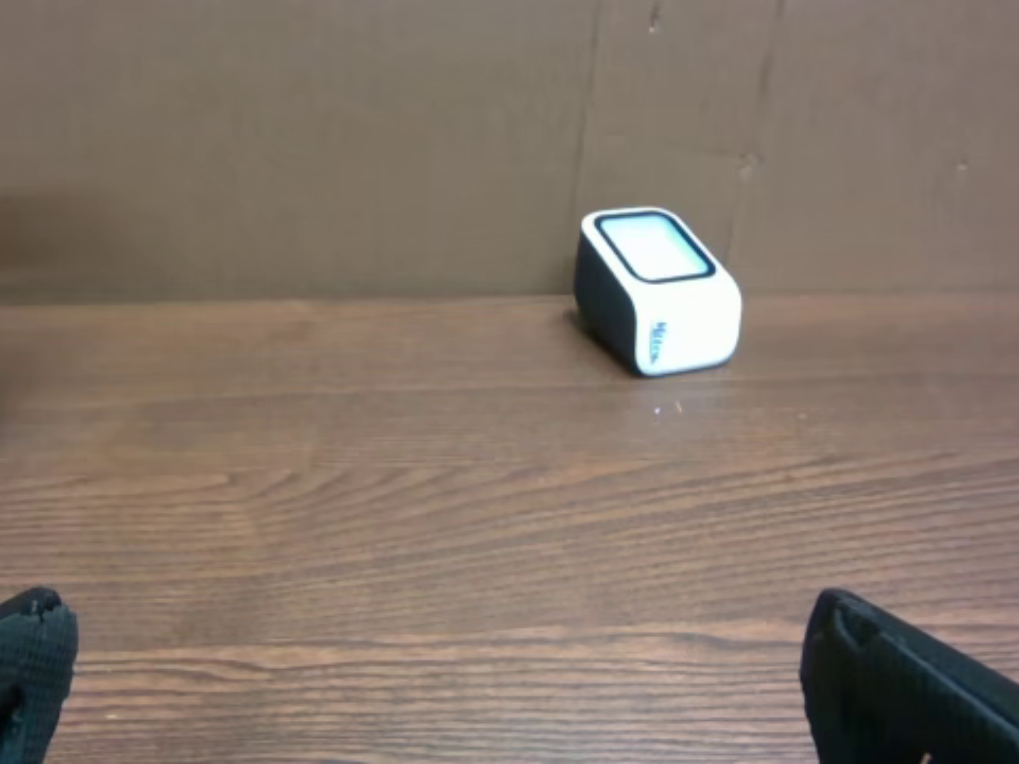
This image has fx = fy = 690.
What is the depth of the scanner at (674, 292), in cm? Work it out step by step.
Actual span ≈ 12.2 cm
Endpoints: (574, 292), (739, 292)
Apparent span = 739 − 574 = 165 px
Depth = focal length × actual span / apparent span = 690 × 12.2 / 165 = 51.0 cm
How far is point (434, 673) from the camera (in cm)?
28.4
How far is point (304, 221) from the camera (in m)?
0.596
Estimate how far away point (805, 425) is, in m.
0.445
